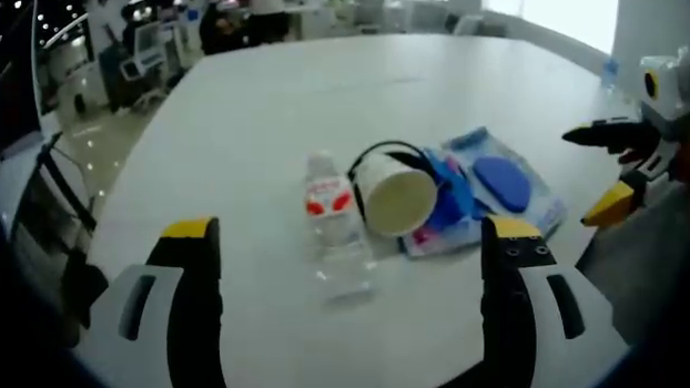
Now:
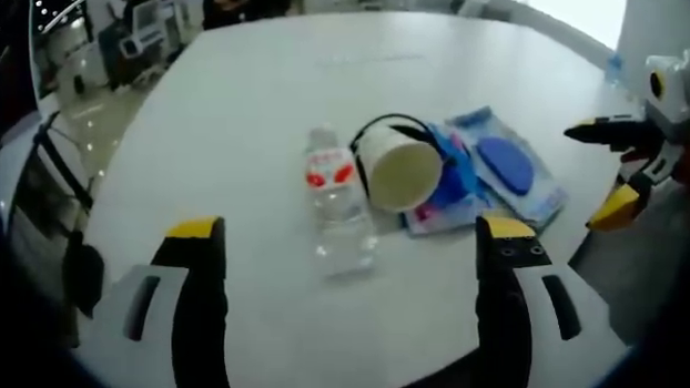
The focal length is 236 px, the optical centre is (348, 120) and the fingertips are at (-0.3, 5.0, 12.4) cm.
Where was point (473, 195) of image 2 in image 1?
[469, 217]
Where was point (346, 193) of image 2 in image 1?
[345, 220]
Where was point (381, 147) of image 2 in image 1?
[377, 175]
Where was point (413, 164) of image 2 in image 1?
[408, 191]
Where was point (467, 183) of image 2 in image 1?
[463, 205]
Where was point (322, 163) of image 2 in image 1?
[320, 192]
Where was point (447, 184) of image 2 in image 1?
[443, 208]
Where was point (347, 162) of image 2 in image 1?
[345, 190]
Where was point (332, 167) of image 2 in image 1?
[330, 196]
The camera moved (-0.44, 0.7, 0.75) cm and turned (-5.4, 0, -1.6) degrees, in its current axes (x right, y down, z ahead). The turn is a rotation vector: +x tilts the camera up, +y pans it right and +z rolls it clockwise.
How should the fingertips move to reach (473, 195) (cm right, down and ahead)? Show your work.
Match in image 1: (469, 217)
Lens distortion: significant, but it mostly cancels in the depth
Without the rotation = (469, 217) rotated by (5.4, 0, 1.6) degrees = (463, 195)
Disparity in x = 463 - 473 = -10 px
Pixels from centre = 463 - 348 = 115 px
Depth = (focal length · move right - pixels from centre · move ahead) / disparity = (236 · (-0.44) - 115 · 0.75) / (-10) = (-103.84 - 86.25) / (-10) = -190.09 / (-10) = 19.0 cm
Right of the camera ≈ 11.6 cm
Down from the camera ≈ 7.0 cm
Offset = (right, down, depth) - fingertips = (11.6, 7.0, 19.0) - (-0.3, 5.0, 12.4) = (11.9, 2.0, 6.6) cm
Between the fingers? no
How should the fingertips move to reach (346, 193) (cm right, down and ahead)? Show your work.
Match in image 1: (345, 220)
Lens distortion: small
Without the rotation = (345, 220) rotated by (5.4, 0, 1.6) degrees = (343, 195)
Disparity in x = 343 - 346 = -3 px, too small to triangulate
Estimated depth ≈ 19.2 cm
Right of the camera ≈ -0.2 cm
Down from the camera ≈ 6.1 cm
Offset = (right, down, depth) - fingertips = (-0.2, 6.1, 19.2) - (-0.3, 5.0, 12.4) = (0.1, 1.1, 6.8) cm
Between the fingers? no
